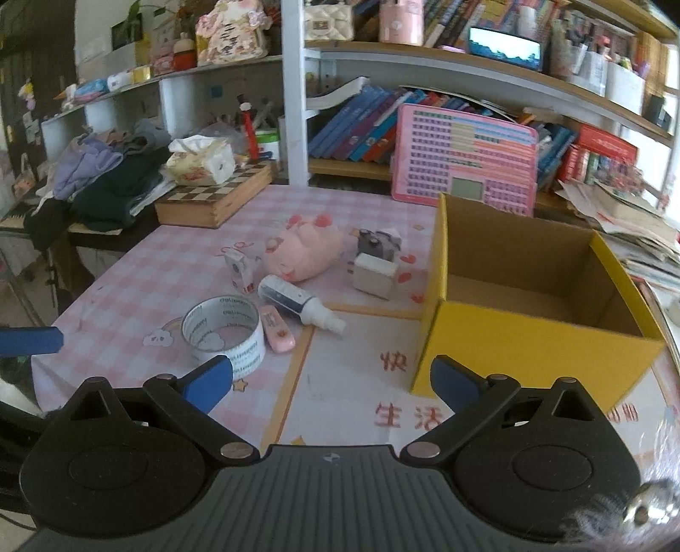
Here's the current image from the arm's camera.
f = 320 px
Between the tape roll at x=225, y=311 and the image centre, which has the smaller pixel x-coordinate, the object or the centre?

The object

To make space for a caption beside the white block at x=374, y=274, away from the tape roll at x=225, y=311, should the image be padded on the right or left edge?

Right

